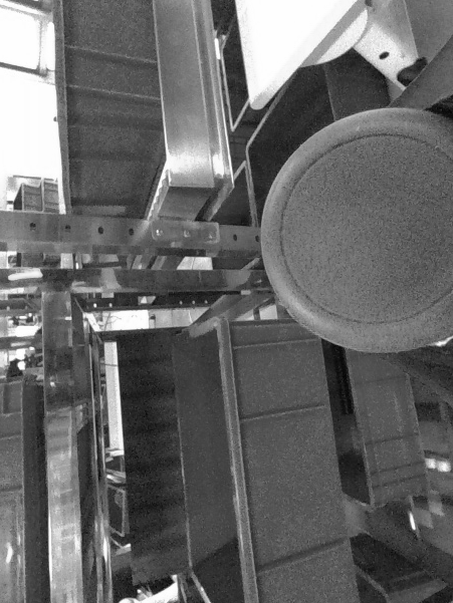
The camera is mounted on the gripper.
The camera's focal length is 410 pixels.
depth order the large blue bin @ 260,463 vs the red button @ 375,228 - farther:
The large blue bin
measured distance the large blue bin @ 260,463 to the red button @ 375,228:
52 cm
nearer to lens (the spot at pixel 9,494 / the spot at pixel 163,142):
The spot at pixel 9,494
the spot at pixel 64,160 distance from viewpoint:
66 cm
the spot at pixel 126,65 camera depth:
60 cm
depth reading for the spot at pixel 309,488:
56 cm
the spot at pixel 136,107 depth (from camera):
59 cm
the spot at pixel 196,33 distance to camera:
63 cm
